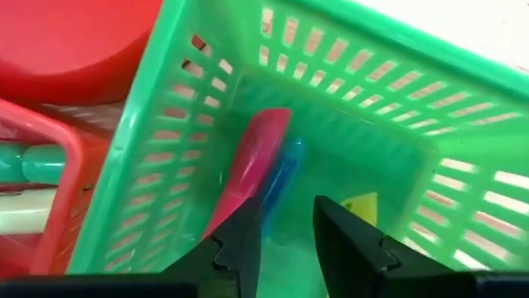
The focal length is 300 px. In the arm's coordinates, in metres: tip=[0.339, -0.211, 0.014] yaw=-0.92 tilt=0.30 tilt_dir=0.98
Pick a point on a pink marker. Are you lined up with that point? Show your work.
Pink marker: at (255, 161)
Spot straight below the gripper: (291, 194)
Error right in the picture ~ -0.014 m
Error up in the picture ~ 0.016 m
Picture right, in the arm's axes = (cos(yaw), sin(yaw)) = (cos(-0.92), sin(-0.92)) = (0.606, -0.796)
Picture up, in the arm's axes = (-sin(yaw), cos(yaw)) = (0.796, 0.606)
Move = error right * picture right + error up * picture up = -0.014 * (0.606, -0.796) + 0.016 * (0.796, 0.606) = (0.004, 0.021) m
New position = tip + move = (0.339, -0.211) + (0.004, 0.021) = (0.343, -0.190) m
Length of the move = sqrt(0.004**2 + 0.021**2) = 0.021 m
Lined up (within 0.02 m)? 0.021 >= 0.02, so no
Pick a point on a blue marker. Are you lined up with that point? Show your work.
Blue marker: at (283, 175)
Spot straight below the gripper: (291, 194)
Error right in the picture ~ -0.004 m
Error up in the picture ~ 0.009 m
Picture right, in the arm's axes = (cos(yaw), sin(yaw)) = (cos(-0.92), sin(-0.92)) = (0.606, -0.796)
Picture up, in the arm's axes = (-sin(yaw), cos(yaw)) = (0.796, 0.606)
Move = error right * picture right + error up * picture up = -0.004 * (0.606, -0.796) + 0.009 * (0.796, 0.606) = (0.005, 0.009) m
New position = tip + move = (0.339, -0.211) + (0.005, 0.009) = (0.344, -0.202) m
Length of the move = sqrt(0.005**2 + 0.009**2) = 0.010 m
Lined up (within 0.02 m)? 0.010 < 0.02, so yes
